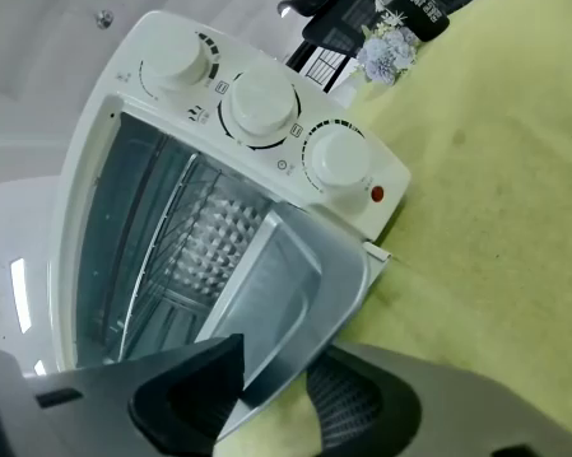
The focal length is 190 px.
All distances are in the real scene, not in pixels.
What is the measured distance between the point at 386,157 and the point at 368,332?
0.467ft

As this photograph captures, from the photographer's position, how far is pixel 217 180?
1.166 ft

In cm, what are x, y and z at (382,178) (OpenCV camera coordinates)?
(7.8, -4.0, 14.6)

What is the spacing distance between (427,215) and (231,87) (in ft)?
0.591

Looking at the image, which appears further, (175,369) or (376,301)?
(376,301)

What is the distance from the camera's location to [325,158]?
0.393 ft

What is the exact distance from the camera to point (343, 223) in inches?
5.93

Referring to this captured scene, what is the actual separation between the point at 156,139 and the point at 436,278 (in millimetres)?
264

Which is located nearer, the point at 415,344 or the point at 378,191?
the point at 415,344

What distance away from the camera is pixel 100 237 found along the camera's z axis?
13.8 cm

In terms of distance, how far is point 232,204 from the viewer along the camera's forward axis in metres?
0.374

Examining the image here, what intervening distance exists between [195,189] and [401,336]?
38.2cm

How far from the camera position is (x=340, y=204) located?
5.63 inches

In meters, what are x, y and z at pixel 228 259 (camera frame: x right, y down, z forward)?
(-0.123, 0.065, 0.398)

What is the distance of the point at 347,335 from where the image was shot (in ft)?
0.511

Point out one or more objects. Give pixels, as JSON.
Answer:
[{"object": "wire rack", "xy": [145, 285]}]

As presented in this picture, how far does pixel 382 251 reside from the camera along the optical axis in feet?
0.451

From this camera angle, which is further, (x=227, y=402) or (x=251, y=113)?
(x=251, y=113)
